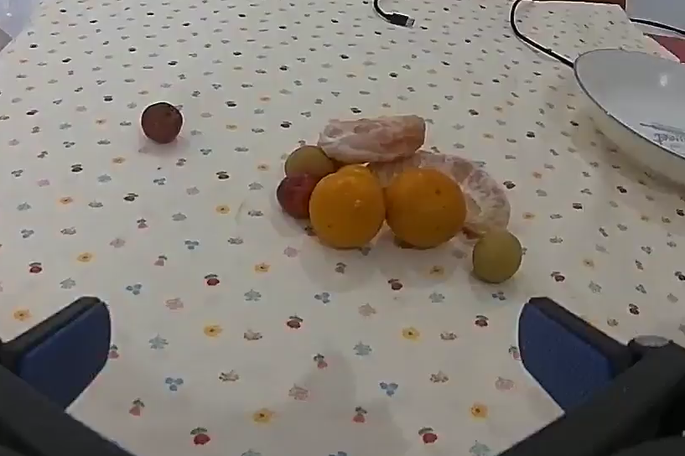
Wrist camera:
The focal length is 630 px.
What's the round orange fruit at 424,202's width? -> approximately 0.041 m
At what distance from the camera does the round orange fruit at 424,202 appear? -> approximately 0.312 m
What's the camera depth reading for the greenish-brown round fruit at 499,251? -> approximately 0.304 m
